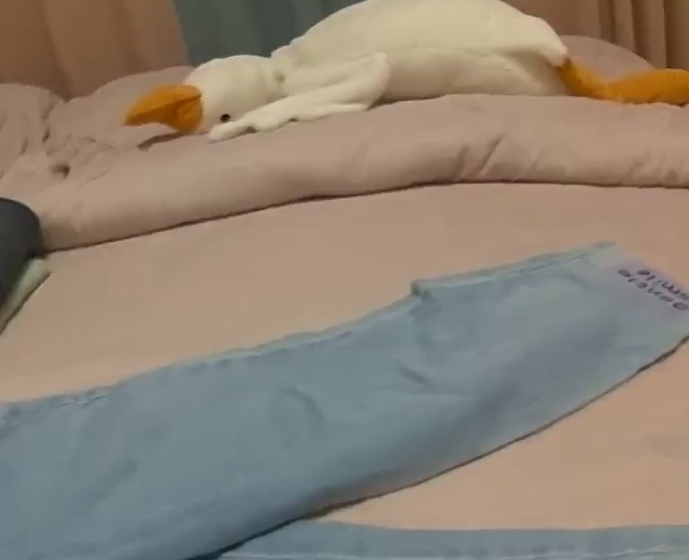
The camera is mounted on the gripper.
<question>How far away from the viewer does the surface at x=258, y=473 sit in mm? No need to be exact. Format: JSON</question>
<answer>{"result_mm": 261}</answer>
<question>Please compute the straight-line distance between the surface at x=442, y=457 and the surface at x=250, y=257. Answer in mm. No need to be exact. Format: JSON</question>
<answer>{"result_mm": 322}</answer>
<question>The surface at x=248, y=471 to the surface at x=322, y=431, how far in mm? No need to be exact. Format: JSON</question>
<answer>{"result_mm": 47}</answer>
<question>Give me the depth of the surface at x=250, y=257. Answer in mm. No need to be exact. Format: JSON</question>
<answer>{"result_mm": 543}</answer>
<question>Is the distance from the camera to the surface at x=322, y=431 greater than the distance to the surface at x=14, y=49? Format: JSON</question>
<answer>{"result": false}</answer>
<question>The surface at x=248, y=471 — depth in mm? No need to be exact. Format: JSON</question>
<answer>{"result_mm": 264}</answer>
<question>How far into the scene is the surface at x=442, y=457, counting from the camera in mm? No need to be exact. Format: JSON</question>
<answer>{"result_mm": 279}</answer>
<question>In this image, is the surface at x=604, y=476 over 600 millimetres away from the camera? Format: JSON</question>
<answer>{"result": false}</answer>
